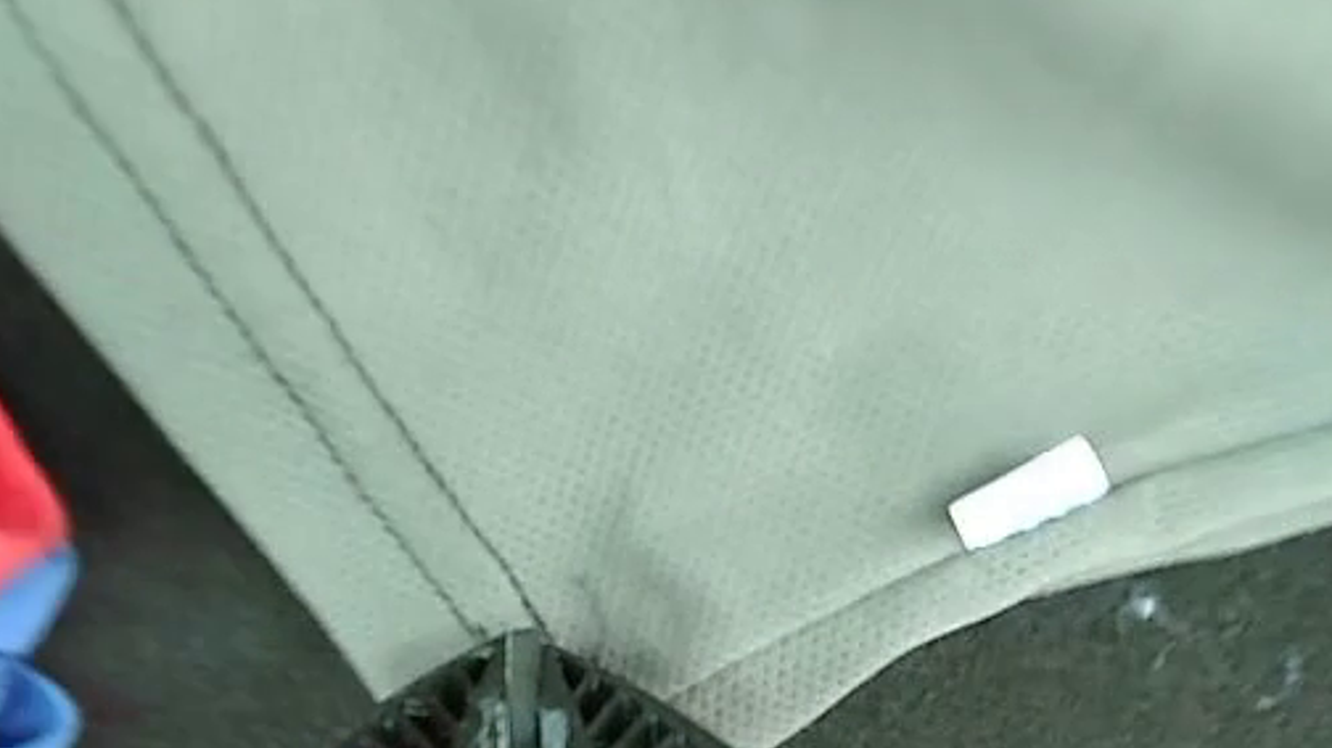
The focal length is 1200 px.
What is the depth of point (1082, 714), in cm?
16.7
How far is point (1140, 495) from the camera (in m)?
0.144
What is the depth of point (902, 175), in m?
0.130
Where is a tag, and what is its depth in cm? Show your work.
Location: (1032, 490)
Opposite edges: (956, 532), (1100, 460)
Size in pixels = √((1100 − 956)² + (532 − 460)²) = 161 px
Actual size ≈ 1.9 cm
Distance from the camera = focal length × actual size / size in pixels = 1200 × 1.9 / 161 = 14.2 cm
